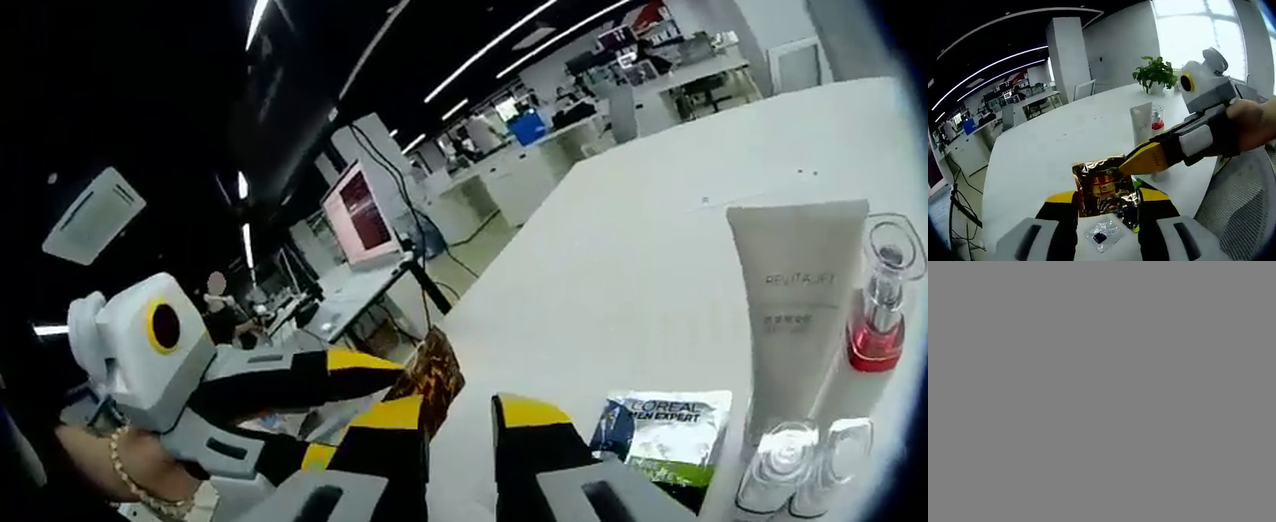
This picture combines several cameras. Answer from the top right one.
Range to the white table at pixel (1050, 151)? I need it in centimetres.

49.8 cm

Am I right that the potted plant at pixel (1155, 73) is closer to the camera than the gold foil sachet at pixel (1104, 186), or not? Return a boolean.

false

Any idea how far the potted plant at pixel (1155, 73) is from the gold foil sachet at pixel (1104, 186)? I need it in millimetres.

981 mm

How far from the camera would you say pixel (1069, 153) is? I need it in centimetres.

46.6 cm

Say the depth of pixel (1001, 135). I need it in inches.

31.7 in

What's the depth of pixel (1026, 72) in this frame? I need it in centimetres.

480.6 cm

